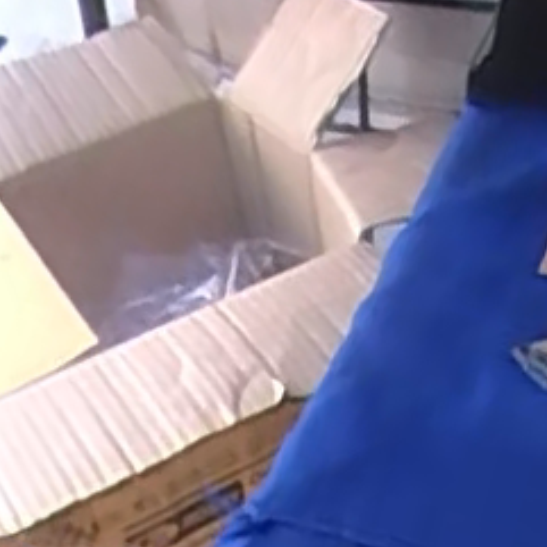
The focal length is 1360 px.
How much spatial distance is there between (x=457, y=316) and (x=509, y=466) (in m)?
0.081

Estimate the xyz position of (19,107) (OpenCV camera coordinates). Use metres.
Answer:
(-0.173, -0.113, 0.956)

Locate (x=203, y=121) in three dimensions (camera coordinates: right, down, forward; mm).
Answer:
(-49, -107, 975)

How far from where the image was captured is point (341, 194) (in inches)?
34.39

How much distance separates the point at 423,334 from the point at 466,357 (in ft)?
0.068

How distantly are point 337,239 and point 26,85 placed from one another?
265mm

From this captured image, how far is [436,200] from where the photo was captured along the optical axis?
582 mm

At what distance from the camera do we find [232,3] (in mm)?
1037

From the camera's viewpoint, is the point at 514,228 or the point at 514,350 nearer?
the point at 514,350

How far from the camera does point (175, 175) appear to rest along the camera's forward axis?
3.240 feet

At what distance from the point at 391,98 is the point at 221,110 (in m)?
0.154

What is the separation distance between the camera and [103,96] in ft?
3.236

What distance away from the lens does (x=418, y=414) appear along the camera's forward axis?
1.592 ft

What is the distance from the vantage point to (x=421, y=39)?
3.290 feet

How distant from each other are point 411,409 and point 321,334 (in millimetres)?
265

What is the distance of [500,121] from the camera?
24.35 inches

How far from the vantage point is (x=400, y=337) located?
0.520 m

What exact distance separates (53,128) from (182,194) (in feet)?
0.335

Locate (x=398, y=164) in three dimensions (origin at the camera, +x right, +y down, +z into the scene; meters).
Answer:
(0.080, -0.070, 0.873)
